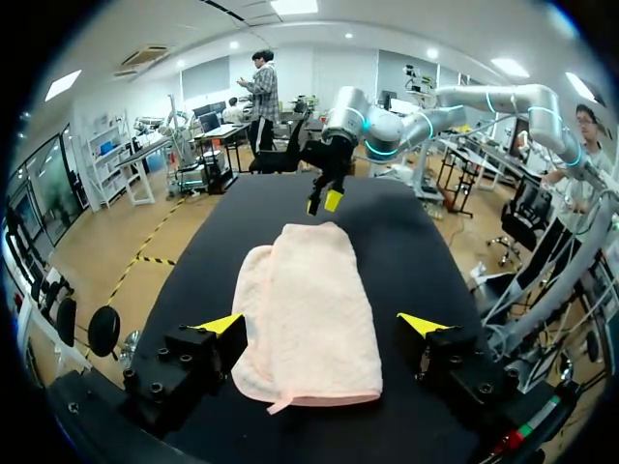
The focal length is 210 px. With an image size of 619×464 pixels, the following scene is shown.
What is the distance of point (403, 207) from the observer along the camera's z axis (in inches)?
23.60

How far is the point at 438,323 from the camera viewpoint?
30.5 cm

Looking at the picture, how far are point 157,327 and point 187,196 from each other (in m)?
2.33

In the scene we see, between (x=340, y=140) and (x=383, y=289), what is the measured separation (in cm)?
32.5

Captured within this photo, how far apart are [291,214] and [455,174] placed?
333.9cm

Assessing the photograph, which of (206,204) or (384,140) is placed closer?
(384,140)

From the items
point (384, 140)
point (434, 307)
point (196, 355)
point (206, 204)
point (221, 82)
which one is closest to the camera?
point (196, 355)

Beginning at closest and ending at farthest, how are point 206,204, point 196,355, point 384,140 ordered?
1. point 196,355
2. point 384,140
3. point 206,204

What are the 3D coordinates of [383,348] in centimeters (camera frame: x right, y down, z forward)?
(10.4, 17.2, 28.0)

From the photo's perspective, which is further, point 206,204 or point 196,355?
point 206,204

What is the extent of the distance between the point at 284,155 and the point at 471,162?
1794 mm

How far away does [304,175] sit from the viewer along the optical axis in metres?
0.75

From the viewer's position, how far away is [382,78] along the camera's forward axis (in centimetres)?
319.4

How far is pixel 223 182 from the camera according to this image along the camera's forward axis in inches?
87.42

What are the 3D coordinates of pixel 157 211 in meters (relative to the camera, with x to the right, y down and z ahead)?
(-1.912, -0.338, 1.873)

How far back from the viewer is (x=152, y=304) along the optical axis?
1015mm

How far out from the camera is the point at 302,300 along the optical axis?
1.072 ft

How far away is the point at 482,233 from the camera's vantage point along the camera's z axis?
169.0 cm

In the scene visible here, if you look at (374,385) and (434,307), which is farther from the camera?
(434,307)

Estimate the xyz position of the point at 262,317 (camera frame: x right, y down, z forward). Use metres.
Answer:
(-0.091, 0.129, 0.312)

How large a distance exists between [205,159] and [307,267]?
2328 millimetres

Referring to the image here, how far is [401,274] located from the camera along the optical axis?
1.303ft

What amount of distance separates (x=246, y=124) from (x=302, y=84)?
242.4 centimetres
